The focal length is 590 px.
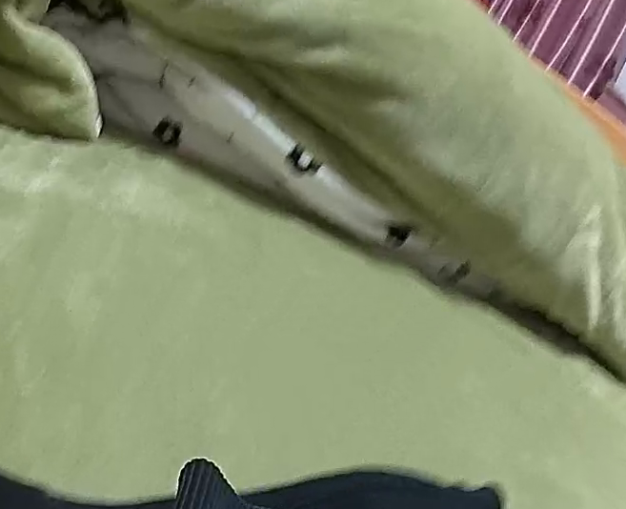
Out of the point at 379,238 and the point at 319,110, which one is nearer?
the point at 319,110

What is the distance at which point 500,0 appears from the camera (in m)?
2.052

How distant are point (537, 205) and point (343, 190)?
162 mm

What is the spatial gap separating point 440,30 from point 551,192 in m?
0.155

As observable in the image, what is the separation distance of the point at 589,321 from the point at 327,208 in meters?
0.270

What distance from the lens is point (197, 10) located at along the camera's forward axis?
414 millimetres

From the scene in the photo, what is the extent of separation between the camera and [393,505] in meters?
0.220

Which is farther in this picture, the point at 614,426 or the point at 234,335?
the point at 614,426

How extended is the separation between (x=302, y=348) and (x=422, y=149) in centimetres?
19.7

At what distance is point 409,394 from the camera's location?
1.107 feet

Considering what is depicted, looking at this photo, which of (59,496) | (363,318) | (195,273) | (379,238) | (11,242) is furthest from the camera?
(379,238)

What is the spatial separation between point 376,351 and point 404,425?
0.063 m

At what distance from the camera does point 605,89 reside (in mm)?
2151

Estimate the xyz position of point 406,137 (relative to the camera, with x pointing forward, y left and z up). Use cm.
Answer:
(43.4, -7.2, 8.9)

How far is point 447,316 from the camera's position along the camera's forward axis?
45.9cm

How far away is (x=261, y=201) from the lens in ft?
1.584

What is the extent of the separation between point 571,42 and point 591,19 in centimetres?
15.0

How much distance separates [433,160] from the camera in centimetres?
44.0

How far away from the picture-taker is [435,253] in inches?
19.86

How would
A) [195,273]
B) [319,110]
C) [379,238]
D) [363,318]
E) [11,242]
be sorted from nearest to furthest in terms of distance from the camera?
[11,242], [195,273], [363,318], [319,110], [379,238]

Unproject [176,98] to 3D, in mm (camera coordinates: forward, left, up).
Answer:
(481, 108, 136)

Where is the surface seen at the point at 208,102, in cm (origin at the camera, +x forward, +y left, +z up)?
(46.2, 7.8, 12.5)

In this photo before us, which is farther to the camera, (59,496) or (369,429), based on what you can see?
(369,429)
